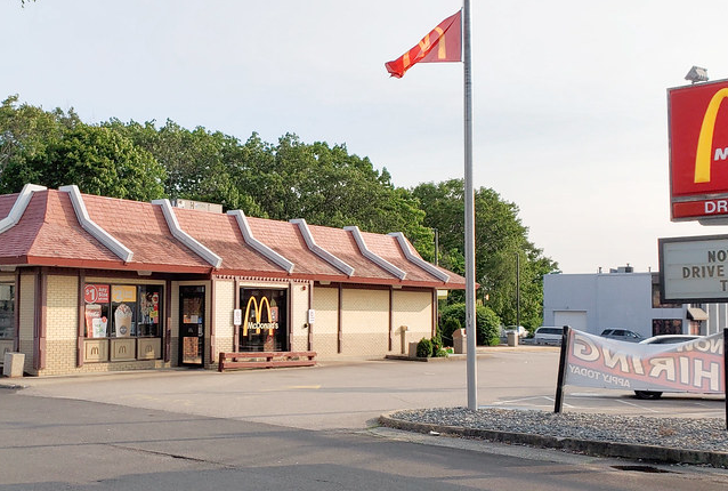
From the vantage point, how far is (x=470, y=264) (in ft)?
51.2

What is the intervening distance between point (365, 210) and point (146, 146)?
1773 cm

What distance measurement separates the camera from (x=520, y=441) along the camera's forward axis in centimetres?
1319

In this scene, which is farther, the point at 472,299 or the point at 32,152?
the point at 32,152

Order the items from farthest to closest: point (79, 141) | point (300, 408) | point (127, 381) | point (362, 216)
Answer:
point (362, 216) → point (79, 141) → point (127, 381) → point (300, 408)

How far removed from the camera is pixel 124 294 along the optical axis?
26580 millimetres

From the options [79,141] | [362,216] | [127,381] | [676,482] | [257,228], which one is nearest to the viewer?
[676,482]

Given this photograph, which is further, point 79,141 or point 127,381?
point 79,141

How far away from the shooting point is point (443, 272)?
40333mm

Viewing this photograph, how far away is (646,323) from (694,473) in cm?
5674

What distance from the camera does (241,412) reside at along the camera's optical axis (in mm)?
16092

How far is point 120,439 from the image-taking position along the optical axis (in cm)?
1253

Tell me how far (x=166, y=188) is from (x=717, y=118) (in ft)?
180

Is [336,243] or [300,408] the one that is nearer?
[300,408]

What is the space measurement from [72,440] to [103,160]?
135ft

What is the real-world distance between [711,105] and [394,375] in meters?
15.4

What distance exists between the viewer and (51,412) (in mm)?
15635

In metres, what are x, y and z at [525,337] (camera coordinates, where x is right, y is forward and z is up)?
(12.41, 69.16, -7.09)

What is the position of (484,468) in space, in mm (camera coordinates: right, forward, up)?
(1474, 11024, -2751)

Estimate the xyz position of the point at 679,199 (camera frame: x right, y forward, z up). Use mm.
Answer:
(4808, 13821, 709)

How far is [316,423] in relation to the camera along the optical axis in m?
14.9

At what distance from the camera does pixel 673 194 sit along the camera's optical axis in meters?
13.9

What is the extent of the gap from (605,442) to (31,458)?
7.63 meters
